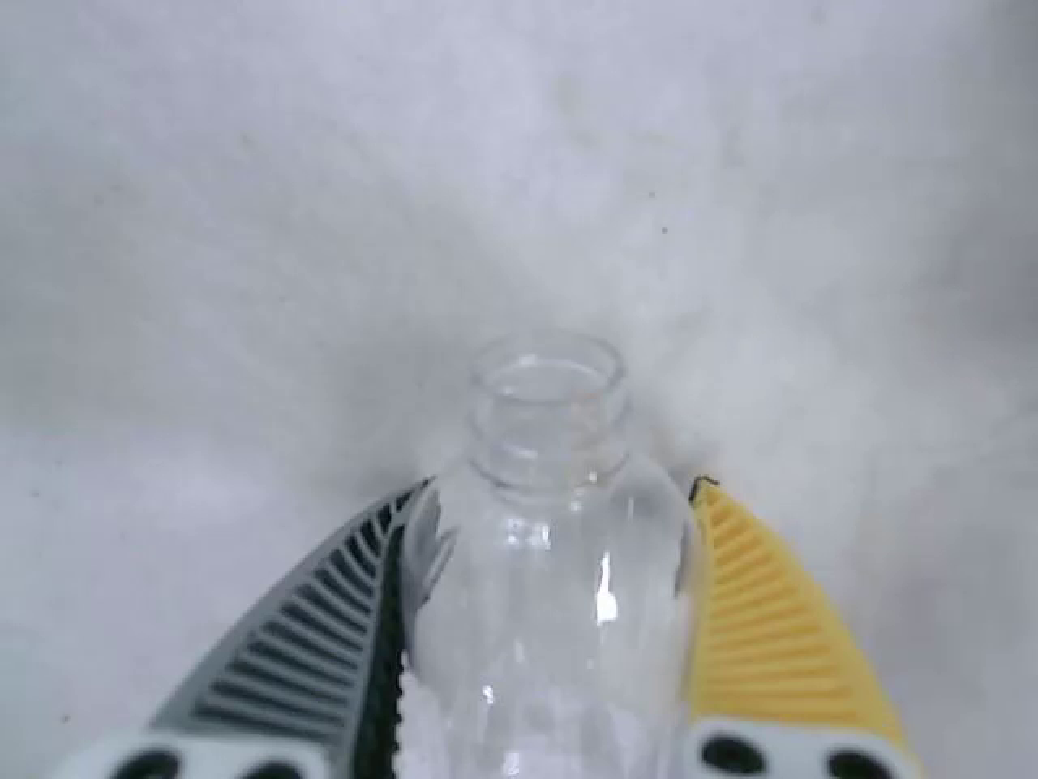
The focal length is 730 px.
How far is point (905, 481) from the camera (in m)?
0.131
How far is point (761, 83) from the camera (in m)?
0.102
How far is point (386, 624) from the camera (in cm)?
9.9
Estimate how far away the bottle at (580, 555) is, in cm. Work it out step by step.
True size ~ 4.3 cm
Edges: (403, 555), (693, 555)
Size in pixels = 693 - 403 = 290 px
Depth = focal length * true size / size in pixels = 730 * 4.3 / 290 = 10.8 cm
